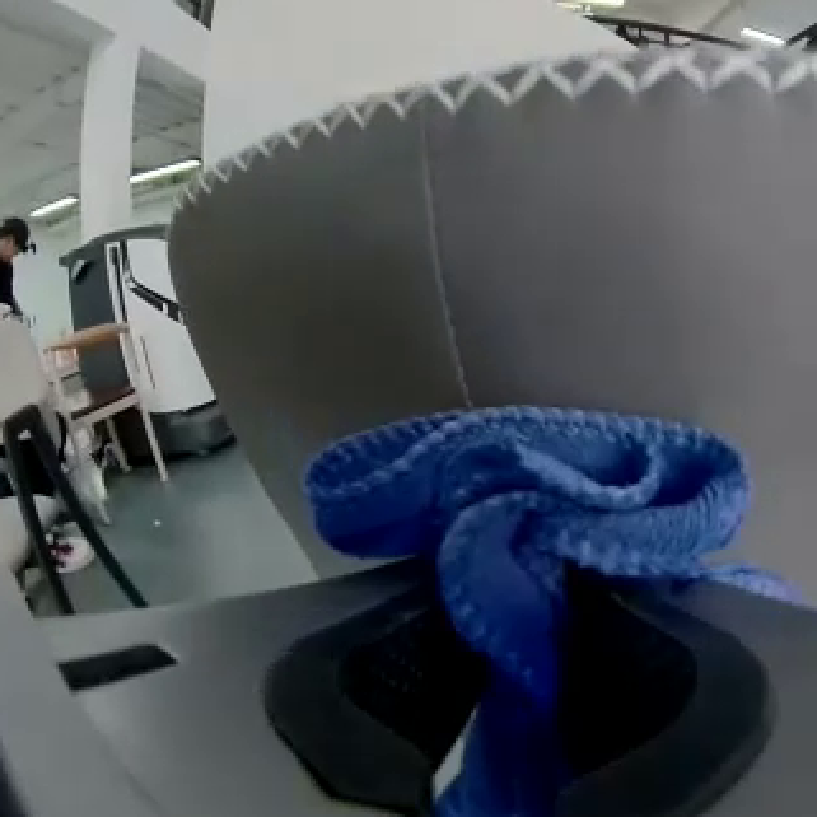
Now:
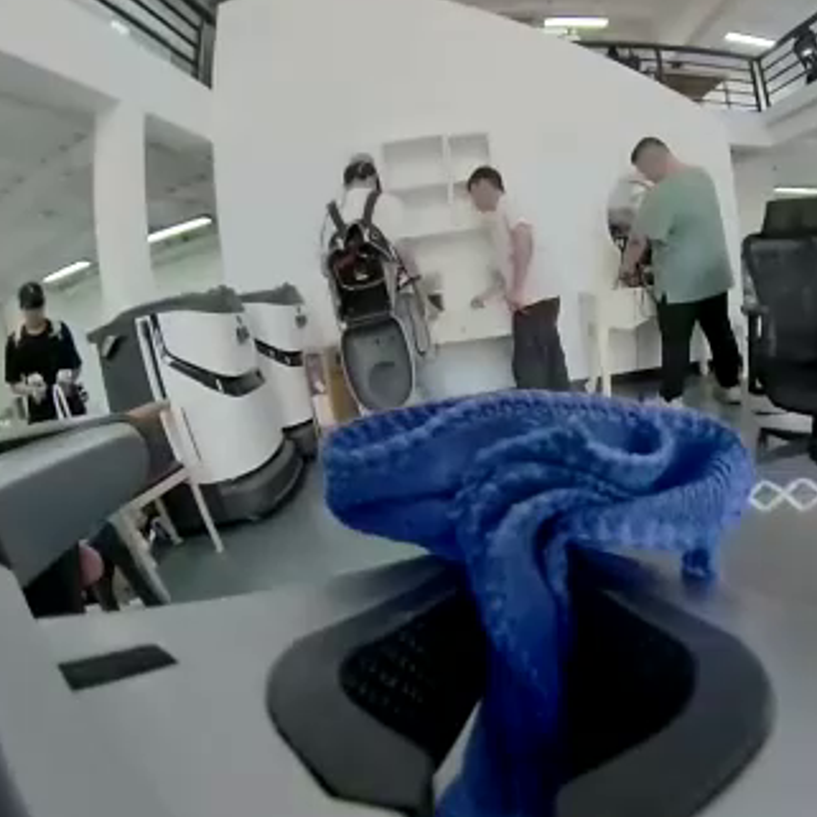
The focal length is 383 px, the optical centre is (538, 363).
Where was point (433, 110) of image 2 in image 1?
[426, 65]
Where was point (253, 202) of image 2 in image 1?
[238, 143]
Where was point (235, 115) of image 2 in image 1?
[232, 57]
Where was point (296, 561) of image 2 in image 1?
[240, 499]
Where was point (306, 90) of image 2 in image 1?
[302, 36]
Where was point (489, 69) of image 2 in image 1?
[487, 30]
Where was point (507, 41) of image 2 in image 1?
[509, 4]
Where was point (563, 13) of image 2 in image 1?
out of view
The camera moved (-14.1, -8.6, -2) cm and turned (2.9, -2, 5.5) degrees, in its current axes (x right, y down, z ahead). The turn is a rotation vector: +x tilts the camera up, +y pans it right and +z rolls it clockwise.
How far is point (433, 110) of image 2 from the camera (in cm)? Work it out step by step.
Match in image 1: (426, 65)
Lens distortion: too large to triangulate
Depth ≈ 221.7 cm
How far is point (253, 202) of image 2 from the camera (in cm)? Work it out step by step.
Match in image 1: (238, 143)
Lens distortion: too large to triangulate
Depth ≈ 216.3 cm
